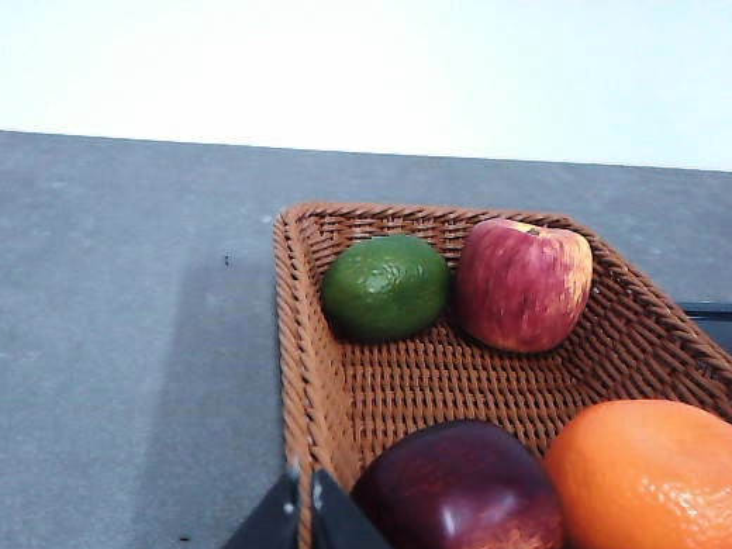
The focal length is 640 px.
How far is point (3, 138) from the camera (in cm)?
66.8
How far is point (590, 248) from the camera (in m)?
0.35
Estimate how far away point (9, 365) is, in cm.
34.4
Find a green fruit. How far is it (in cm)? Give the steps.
Position in the image: (385, 289)
Edge pixels: (323, 297), (450, 279)
Apparent span = √((450 - 323)² + (297 - 279)²) = 128 px
True span ≈ 7.2 cm
Depth = focal length · true span / apparent span = 640 · 7.2 / 128 = 36.0 cm
